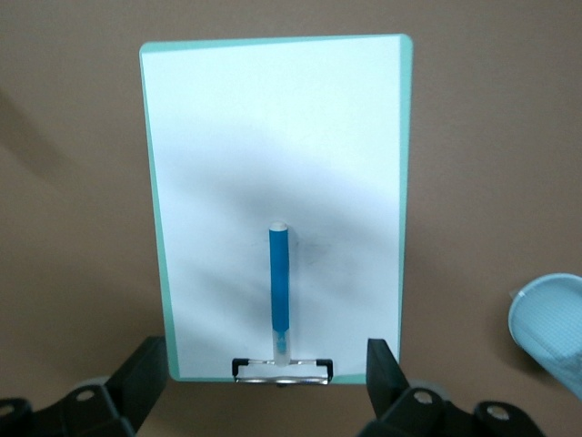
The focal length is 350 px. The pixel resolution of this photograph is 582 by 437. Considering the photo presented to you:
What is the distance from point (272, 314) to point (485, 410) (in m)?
0.234

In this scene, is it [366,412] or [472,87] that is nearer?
[472,87]

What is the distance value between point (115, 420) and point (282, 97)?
25.5 centimetres

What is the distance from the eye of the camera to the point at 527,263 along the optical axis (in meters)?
0.309

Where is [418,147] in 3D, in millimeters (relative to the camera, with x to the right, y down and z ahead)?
(106, -61, 295)

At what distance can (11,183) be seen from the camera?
31.8 cm

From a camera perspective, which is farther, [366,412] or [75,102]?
[366,412]

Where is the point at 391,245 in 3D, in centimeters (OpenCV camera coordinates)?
(8.7, 2.2, 31.0)

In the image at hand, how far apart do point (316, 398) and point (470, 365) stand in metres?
0.150

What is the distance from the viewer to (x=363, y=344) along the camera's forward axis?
32.8cm

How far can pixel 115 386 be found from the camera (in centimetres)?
11.4

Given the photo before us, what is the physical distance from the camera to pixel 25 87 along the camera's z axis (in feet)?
0.989

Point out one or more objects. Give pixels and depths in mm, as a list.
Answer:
- clipboard (272,137): 298 mm

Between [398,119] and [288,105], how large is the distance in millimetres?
92

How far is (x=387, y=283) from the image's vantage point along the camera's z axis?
0.317 meters

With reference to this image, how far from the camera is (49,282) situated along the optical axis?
33.4cm

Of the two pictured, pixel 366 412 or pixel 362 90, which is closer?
pixel 362 90

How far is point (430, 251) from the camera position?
1.021 feet
